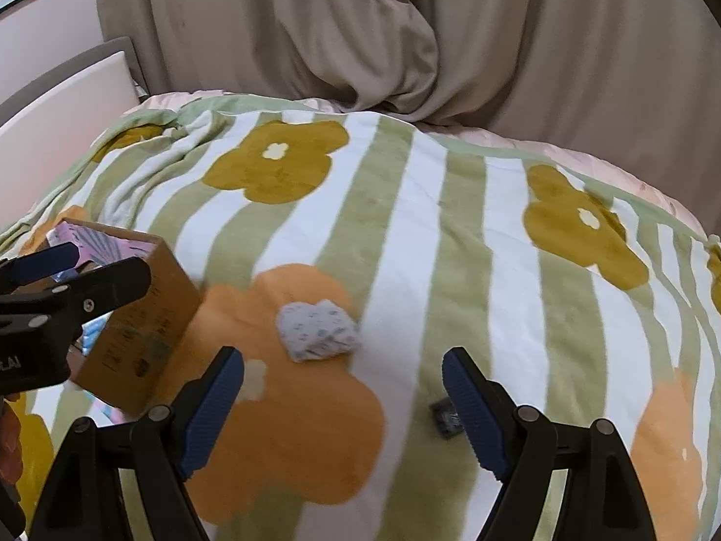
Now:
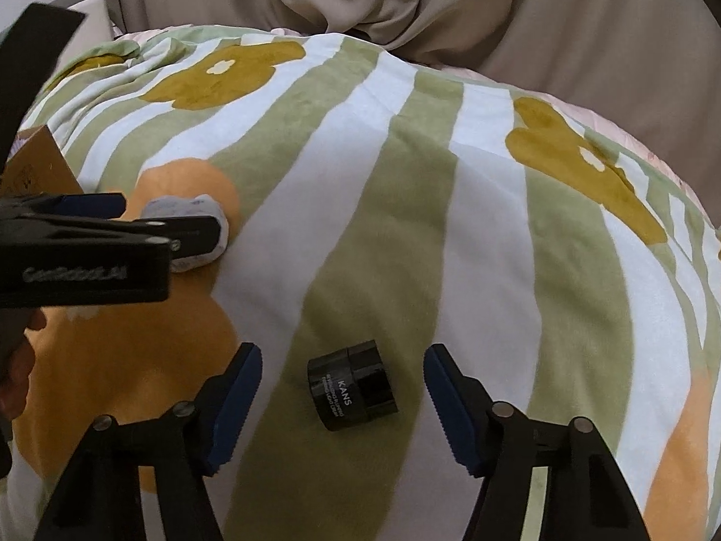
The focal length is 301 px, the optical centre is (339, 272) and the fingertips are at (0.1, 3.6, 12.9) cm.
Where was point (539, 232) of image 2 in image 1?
[548, 301]
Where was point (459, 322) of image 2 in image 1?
[501, 372]
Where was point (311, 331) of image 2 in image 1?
[424, 388]
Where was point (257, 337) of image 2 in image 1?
[391, 397]
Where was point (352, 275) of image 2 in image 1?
[437, 348]
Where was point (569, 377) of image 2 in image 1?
[567, 395]
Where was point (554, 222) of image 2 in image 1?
[558, 293]
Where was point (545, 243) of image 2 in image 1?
[552, 310]
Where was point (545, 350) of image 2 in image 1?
[552, 380]
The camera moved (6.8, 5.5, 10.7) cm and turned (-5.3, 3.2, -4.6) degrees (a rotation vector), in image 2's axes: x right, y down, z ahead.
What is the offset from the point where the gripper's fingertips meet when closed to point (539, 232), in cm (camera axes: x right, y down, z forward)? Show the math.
In image 1: (548, 301)
Lens distortion: too large to triangulate
Depth ≈ 18.6 cm
Right of the camera ≈ 14.8 cm
Down from the camera ≈ -3.0 cm
From the fingertips = (right, down, depth) - fingertips = (14.8, -3.0, 18.6) - (0.1, 3.6, 12.9) = (14.7, -6.6, 5.7) cm
Between the fingers? no
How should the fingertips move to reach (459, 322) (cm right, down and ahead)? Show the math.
In image 1: (501, 372)
Lens distortion: too large to triangulate
Depth ≈ 15.4 cm
Right of the camera ≈ 6.5 cm
Down from the camera ≈ 2.8 cm
From the fingertips = (right, down, depth) - fingertips = (6.5, 2.8, 15.4) - (0.1, 3.6, 12.9) = (6.4, -0.8, 2.5) cm
Between the fingers? no
